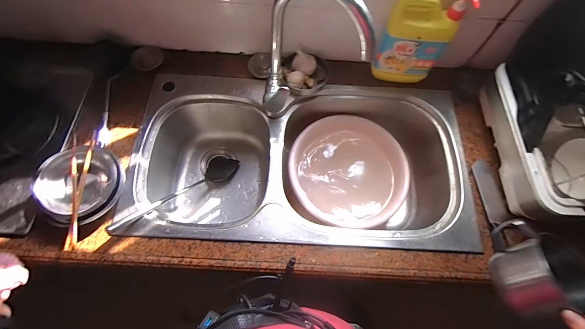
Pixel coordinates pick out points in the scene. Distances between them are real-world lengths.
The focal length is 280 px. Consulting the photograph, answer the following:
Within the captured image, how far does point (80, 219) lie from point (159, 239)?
0.473ft

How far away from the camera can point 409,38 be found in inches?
24.02

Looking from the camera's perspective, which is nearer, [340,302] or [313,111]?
[313,111]

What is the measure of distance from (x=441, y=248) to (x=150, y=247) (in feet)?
1.98

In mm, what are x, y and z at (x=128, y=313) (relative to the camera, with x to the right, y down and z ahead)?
(-342, 312, 580)

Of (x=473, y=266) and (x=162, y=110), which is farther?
(x=162, y=110)

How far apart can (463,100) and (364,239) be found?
0.45 meters

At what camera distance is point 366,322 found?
116.4 cm

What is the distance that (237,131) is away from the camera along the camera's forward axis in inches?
31.82

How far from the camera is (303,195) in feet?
2.30

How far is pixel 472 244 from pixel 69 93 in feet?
3.40

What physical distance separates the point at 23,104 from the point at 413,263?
939 millimetres

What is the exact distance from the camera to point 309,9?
2.430 ft

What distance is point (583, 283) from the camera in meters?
0.44

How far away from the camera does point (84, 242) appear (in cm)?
54.9

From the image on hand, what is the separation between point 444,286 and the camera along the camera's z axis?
1.08 m

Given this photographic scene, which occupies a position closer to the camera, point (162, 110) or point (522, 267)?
point (522, 267)

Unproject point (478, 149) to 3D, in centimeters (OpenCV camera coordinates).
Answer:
(44.9, -3.7, 66.9)

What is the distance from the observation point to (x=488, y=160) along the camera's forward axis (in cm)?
65.6

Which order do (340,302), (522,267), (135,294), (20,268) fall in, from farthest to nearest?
(340,302), (135,294), (20,268), (522,267)

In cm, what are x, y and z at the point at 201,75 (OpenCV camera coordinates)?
(-23.3, -22.7, 70.6)

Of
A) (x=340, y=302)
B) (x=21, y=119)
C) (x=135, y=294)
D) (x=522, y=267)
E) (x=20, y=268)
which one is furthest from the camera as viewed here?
(x=340, y=302)

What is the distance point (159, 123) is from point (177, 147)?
4.19 inches
